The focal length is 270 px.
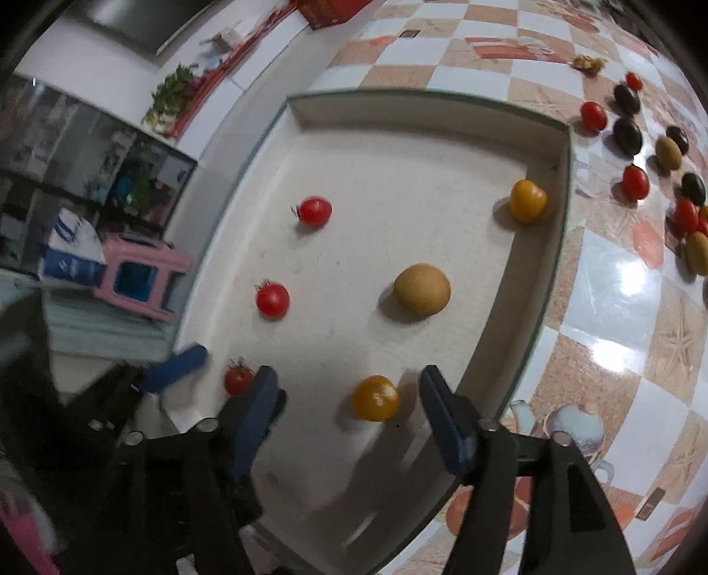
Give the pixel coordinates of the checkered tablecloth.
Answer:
(620, 309)

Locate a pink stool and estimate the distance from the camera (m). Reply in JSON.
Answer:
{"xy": [136, 278], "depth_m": 1.107}

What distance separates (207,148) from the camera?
4.230ft

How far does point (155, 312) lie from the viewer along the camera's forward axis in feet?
3.67

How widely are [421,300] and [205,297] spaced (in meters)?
0.17

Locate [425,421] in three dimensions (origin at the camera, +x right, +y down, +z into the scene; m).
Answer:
(0.040, 0.061, 0.125)

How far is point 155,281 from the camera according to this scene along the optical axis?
3.531ft

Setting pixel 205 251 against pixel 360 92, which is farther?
pixel 205 251

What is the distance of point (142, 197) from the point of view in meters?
1.13

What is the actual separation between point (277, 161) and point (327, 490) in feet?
0.80

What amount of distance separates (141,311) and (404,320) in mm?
1376

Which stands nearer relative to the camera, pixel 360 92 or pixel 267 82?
pixel 360 92

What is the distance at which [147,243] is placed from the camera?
111.5cm

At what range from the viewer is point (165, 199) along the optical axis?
1.25 m

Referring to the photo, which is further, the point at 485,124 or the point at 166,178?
the point at 166,178

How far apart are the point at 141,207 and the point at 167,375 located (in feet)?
5.12

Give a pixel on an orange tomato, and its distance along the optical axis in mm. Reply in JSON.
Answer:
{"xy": [375, 398], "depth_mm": 121}

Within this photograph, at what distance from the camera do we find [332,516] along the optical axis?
135 millimetres

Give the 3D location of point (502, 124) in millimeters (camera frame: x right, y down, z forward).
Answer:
(90, -104, 114)

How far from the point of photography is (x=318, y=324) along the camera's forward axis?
160 mm
